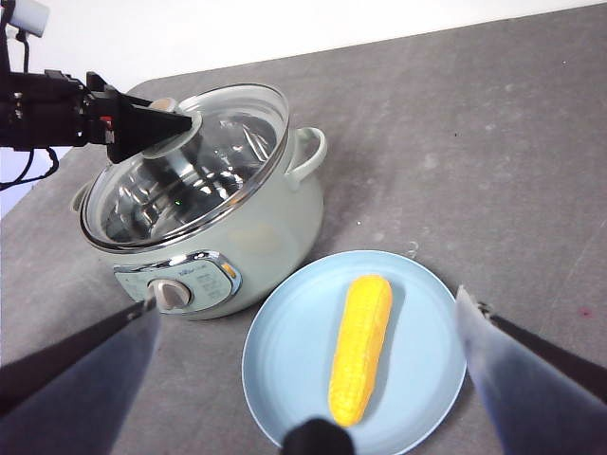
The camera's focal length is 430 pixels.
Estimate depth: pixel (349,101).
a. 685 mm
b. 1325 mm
a
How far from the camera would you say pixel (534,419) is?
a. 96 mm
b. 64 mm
a
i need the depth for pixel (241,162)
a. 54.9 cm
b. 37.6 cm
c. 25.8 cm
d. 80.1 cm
a
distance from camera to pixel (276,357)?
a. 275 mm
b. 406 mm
b
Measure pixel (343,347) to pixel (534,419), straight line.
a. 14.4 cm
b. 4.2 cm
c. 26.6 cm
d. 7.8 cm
c
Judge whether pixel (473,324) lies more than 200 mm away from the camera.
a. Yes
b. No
b
